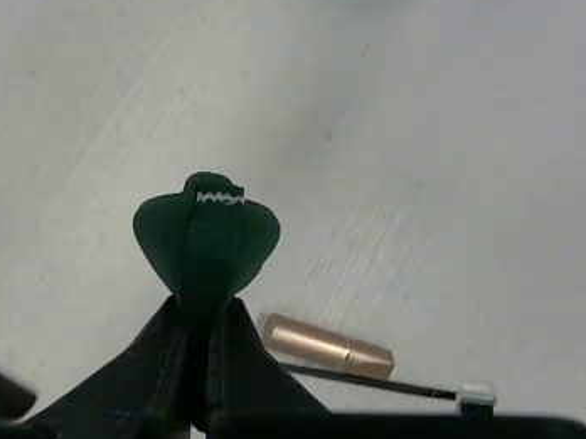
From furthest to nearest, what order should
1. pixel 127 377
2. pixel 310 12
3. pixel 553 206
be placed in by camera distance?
pixel 553 206, pixel 310 12, pixel 127 377

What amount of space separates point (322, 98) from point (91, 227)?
166mm

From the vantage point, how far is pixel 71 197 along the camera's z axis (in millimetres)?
377

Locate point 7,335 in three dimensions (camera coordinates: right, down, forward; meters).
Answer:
(-0.162, 0.066, 0.358)

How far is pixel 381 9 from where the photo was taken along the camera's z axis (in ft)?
1.455

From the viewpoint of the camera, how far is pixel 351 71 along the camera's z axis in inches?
17.04

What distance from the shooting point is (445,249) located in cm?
43.5

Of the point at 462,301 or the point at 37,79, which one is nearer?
the point at 37,79

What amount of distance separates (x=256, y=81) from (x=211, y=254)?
0.315m

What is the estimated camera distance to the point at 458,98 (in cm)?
45.0

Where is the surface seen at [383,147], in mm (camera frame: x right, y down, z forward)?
(57, -46, 432)

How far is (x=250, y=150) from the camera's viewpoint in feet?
1.341

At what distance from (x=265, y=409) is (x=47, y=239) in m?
0.319

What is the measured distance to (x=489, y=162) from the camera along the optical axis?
451mm

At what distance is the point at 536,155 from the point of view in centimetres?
46.0

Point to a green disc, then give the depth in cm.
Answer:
[209,241], 11.3 cm

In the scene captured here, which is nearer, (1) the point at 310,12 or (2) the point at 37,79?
(2) the point at 37,79

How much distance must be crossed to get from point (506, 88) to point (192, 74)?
0.212 meters
